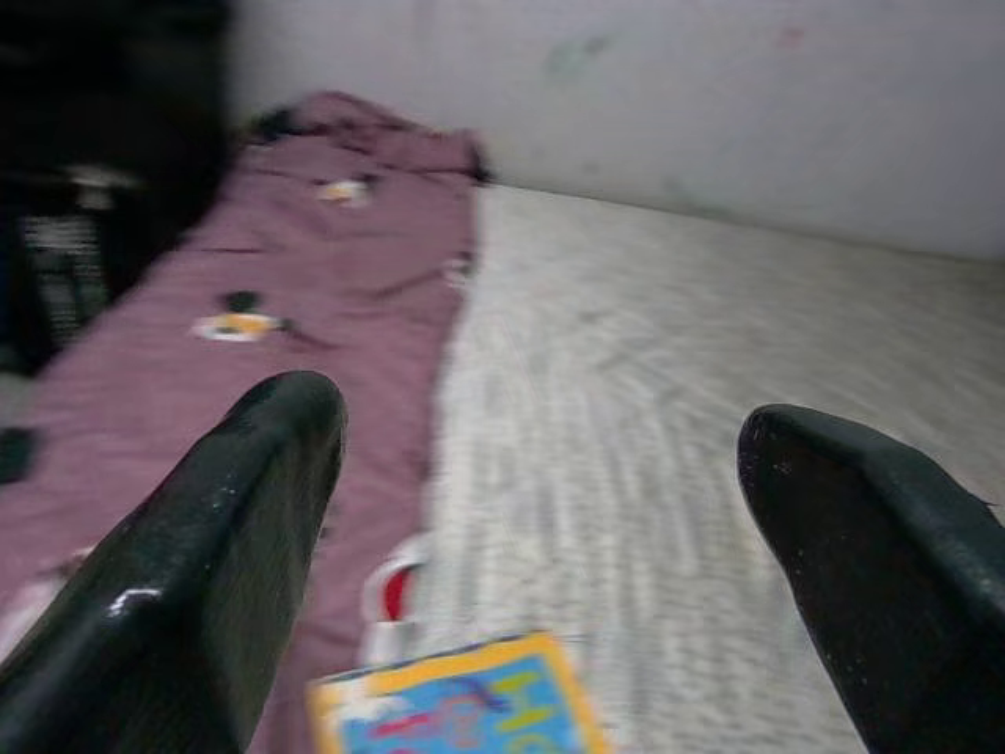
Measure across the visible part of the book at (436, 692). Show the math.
Actual span ≈ 19.6 cm
Edges: (313, 692), (584, 692)
Apparent span = 584 - 313 = 271 px
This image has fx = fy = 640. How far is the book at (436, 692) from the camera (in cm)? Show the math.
Distance from the camera = focal length * actual span / apparent span = 640 * 19.6 / 271 = 46.3 cm
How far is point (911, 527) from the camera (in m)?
0.06
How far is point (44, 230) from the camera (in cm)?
113.2
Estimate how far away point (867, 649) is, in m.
0.07
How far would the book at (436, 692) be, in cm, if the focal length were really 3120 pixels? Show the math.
Distance from the camera = focal length * actual span / apparent span = 3120 * 19.6 / 271 = 225.7 cm
